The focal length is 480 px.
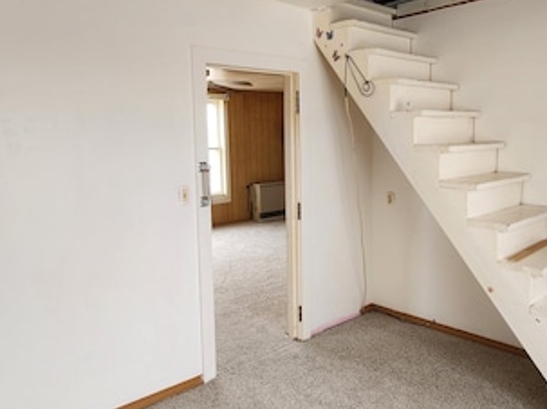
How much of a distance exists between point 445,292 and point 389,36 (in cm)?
189

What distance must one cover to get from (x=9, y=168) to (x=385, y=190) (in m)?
2.56

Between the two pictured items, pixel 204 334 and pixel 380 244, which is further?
pixel 380 244

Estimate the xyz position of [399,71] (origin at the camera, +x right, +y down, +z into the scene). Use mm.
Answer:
(851, -888, 3108)

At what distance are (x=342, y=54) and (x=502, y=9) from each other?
1059mm

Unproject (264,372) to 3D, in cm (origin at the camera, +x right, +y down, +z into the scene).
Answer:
(-4, 104, 301)

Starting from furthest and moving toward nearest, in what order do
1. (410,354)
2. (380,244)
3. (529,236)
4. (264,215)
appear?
(264,215) → (380,244) → (410,354) → (529,236)

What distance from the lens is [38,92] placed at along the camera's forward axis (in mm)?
2236

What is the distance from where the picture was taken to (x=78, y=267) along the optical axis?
7.90 ft

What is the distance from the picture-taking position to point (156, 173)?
2.61 meters

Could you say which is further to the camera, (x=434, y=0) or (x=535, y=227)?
(x=434, y=0)

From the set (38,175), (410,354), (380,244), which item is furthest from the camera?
(380,244)

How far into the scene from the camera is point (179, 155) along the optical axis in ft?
8.80

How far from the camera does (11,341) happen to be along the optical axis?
7.42ft

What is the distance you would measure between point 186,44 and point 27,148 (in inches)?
38.0

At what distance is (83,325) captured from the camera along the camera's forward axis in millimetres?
2445

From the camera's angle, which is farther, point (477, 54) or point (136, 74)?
point (477, 54)

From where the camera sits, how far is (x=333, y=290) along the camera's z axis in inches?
143

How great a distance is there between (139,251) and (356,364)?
1.52 metres

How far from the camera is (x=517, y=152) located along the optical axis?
2.96 m

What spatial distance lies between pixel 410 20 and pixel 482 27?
0.59 m

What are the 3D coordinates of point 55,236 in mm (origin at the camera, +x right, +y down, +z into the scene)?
(-999, 149, 2336)

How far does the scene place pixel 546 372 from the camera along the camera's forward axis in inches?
89.2
